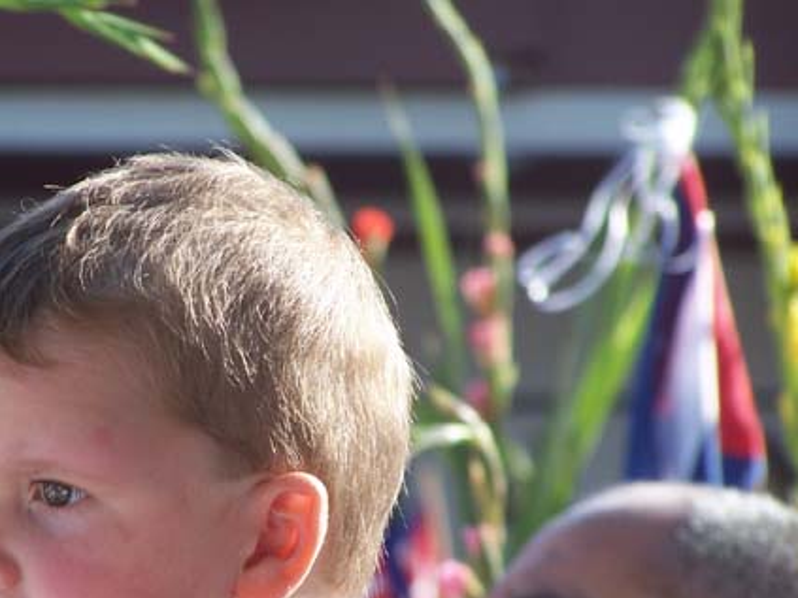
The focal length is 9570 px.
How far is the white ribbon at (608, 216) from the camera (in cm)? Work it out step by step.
Opposite edges: (690, 103), (537, 310)
Physical size ≈ 12.4 cm
Apparent size = √((690 - 537)² + (310 - 103)²) = 257 px
Depth = focal length · physical size / apparent size = 9570 · 12.4 / 257 = 461.7 cm
